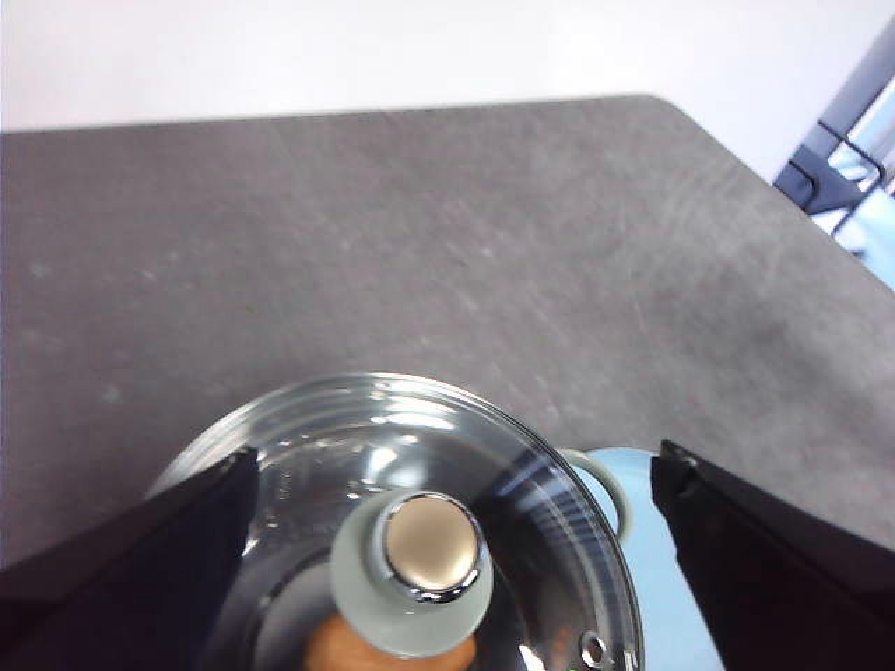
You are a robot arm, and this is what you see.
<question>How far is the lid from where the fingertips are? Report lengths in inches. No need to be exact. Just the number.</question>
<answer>10</answer>
